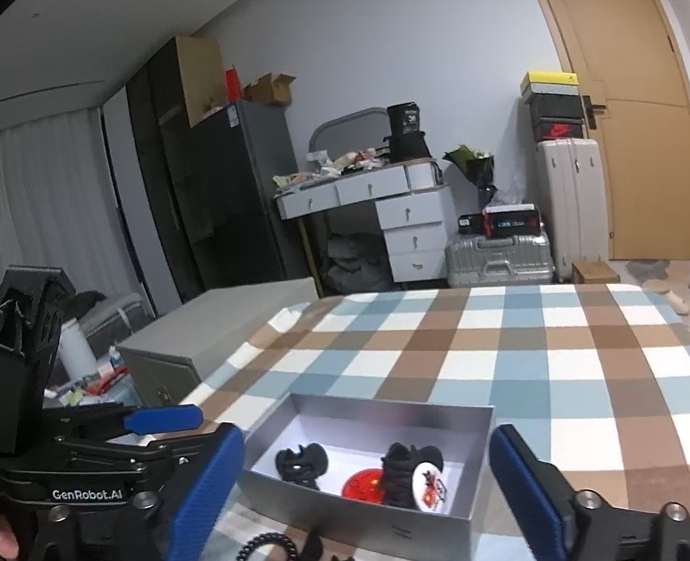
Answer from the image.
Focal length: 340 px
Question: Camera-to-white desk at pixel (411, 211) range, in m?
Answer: 1.70 m.

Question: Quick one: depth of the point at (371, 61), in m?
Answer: 1.91 m.

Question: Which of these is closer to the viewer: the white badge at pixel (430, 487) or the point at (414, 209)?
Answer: The white badge at pixel (430, 487).

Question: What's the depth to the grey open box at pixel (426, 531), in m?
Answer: 0.15 m.

